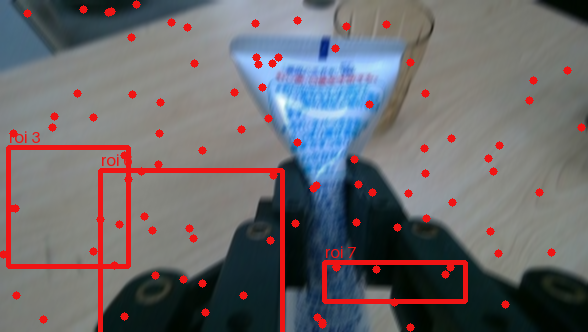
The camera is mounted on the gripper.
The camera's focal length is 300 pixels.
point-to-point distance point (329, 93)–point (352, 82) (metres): 0.010
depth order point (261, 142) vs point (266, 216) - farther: point (261, 142)
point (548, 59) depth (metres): 0.357
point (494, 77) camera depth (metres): 0.341
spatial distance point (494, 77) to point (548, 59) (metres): 0.081
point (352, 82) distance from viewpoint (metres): 0.108
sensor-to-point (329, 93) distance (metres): 0.105
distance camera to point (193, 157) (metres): 0.287
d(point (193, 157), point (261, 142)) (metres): 0.066
